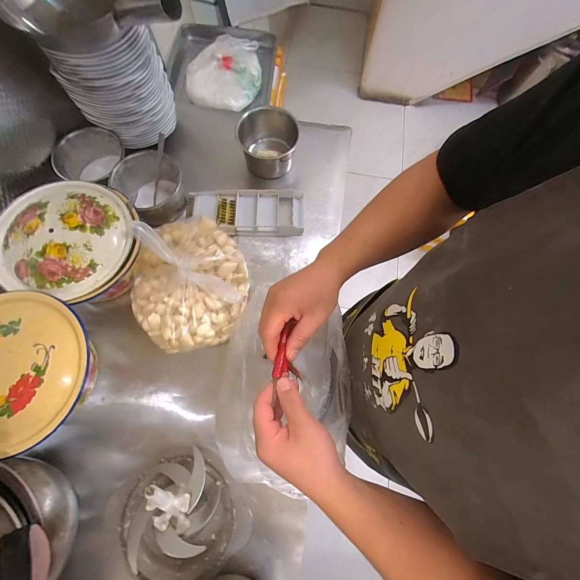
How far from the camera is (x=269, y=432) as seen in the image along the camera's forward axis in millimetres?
296

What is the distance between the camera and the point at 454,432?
0.218 metres

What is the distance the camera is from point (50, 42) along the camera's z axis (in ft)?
1.381

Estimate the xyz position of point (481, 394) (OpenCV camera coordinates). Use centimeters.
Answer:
(13.4, 7.4, 19.8)

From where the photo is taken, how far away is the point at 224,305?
508mm

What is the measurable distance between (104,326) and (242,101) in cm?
74.7

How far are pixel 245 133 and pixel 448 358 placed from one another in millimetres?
637

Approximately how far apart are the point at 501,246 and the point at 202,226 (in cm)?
49.2

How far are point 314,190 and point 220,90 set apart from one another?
506 mm

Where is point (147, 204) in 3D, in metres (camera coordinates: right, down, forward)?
(-0.312, -0.187, 0.618)

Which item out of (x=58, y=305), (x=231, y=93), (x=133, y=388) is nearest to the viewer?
(x=58, y=305)

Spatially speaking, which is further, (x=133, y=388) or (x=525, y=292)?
(x=133, y=388)

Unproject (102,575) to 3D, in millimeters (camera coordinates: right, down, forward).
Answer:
(-314, 479, 474)

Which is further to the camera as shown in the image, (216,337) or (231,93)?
(231,93)

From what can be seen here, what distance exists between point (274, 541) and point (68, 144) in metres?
0.798

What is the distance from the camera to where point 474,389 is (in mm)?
204

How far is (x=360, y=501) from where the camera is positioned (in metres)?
0.278

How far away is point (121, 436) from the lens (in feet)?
1.975

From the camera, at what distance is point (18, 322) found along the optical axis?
0.417 metres

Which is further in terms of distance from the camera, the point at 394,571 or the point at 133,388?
the point at 133,388

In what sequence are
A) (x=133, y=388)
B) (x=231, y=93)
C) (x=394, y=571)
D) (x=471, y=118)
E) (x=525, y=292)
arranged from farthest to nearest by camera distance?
(x=471, y=118) → (x=231, y=93) → (x=133, y=388) → (x=394, y=571) → (x=525, y=292)

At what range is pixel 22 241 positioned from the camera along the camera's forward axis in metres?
0.442

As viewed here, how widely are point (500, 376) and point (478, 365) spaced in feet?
0.054
